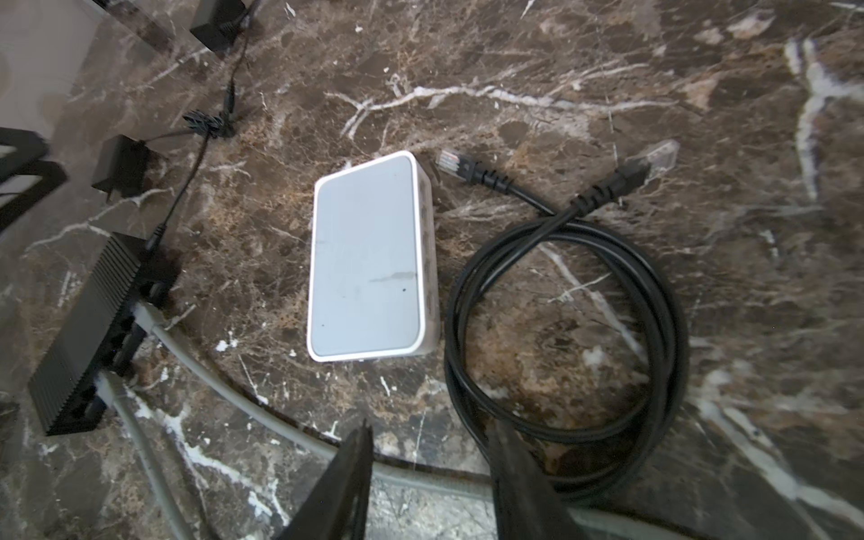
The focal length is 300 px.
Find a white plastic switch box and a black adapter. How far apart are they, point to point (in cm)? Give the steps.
White plastic switch box: pixel (373, 272), depth ~ 15.8 cm
Black adapter: pixel (220, 34), depth ~ 30.6 cm
Difference in the image plane ~ 28.9 cm
Depth difference = 30.6 - 15.8 = 14.8 cm
Straight-line distance = sqrt(difference in the image plane**2 + depth difference**2) = sqrt(28.9**2 + 14.8**2) = 32.5 cm
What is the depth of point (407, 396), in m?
0.158
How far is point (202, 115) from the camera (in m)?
0.284
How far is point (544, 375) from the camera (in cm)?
13.7
